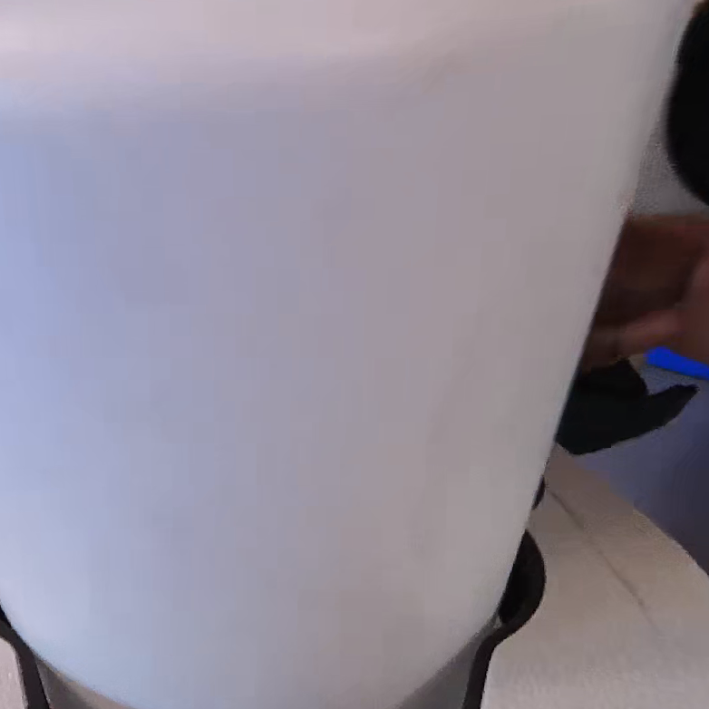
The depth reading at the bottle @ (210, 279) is 4.6 centimetres.
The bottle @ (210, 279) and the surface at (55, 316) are 1.1 centimetres apart.
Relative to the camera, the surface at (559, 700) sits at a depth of 7.3 centimetres.
